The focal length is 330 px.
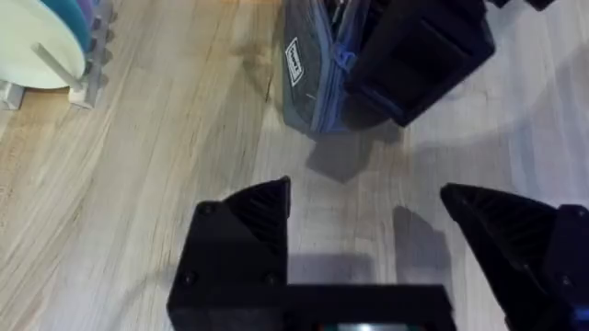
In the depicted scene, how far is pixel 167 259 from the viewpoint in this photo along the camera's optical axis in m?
0.266

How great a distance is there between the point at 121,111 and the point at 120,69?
0.047 metres

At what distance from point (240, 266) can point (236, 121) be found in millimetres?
200

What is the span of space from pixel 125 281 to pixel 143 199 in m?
0.065

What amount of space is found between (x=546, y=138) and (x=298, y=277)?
0.262 metres

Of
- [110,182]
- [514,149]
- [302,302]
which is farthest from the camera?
[514,149]

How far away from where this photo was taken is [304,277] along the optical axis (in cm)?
26.5

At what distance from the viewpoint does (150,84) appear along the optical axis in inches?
12.63

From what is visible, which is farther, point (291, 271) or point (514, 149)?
point (514, 149)

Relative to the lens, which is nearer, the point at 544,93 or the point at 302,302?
the point at 302,302

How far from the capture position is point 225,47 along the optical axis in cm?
33.7

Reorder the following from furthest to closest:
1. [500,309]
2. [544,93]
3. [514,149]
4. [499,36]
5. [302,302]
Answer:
[499,36], [544,93], [514,149], [500,309], [302,302]

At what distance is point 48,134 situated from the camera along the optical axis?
300 mm

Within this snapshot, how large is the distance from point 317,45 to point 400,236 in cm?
16.7

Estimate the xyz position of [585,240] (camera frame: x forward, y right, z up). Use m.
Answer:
(0.142, 0.125, -0.030)

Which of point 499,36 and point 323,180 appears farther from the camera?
point 499,36

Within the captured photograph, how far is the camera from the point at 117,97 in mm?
315

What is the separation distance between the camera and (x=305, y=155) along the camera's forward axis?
0.300 meters

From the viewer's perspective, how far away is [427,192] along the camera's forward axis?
11.45 inches

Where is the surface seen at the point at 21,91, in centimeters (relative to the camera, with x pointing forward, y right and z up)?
(30.7, -24.8, 7.1)

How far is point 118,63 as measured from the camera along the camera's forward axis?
1.075 ft

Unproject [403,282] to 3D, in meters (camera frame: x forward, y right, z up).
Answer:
(0.265, 0.088, -0.090)
